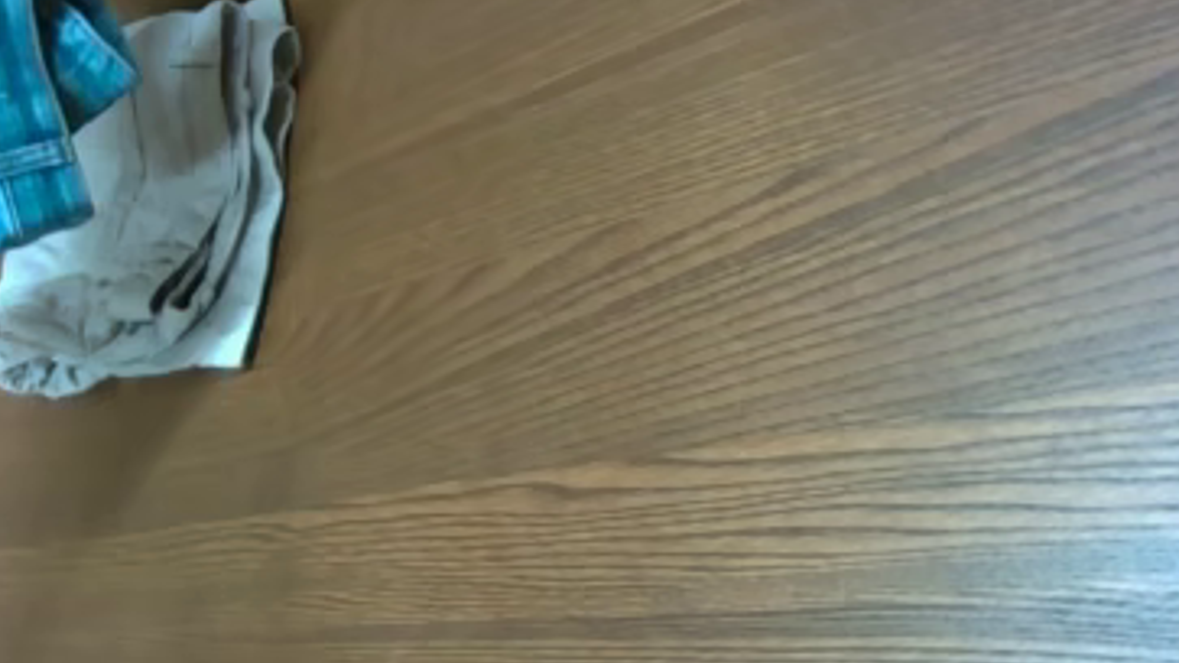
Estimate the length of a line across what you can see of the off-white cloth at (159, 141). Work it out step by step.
Physical span ≈ 25.3 cm
Endpoints: (111, 375), (186, 13)
Span in pixels = √((186 − 111)² + (375 − 13)²) = 370 px
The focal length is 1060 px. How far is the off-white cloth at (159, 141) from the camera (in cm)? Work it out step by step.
Depth = focal length × physical span ÷ span in pixels = 1060 × 25.3 ÷ 370 = 72.5 cm
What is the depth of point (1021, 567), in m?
0.385
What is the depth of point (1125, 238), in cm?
38.1
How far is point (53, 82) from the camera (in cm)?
51.7
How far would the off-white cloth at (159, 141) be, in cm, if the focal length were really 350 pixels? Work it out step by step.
Depth = focal length × physical span ÷ span in pixels = 350 × 25.3 ÷ 370 = 23.9 cm
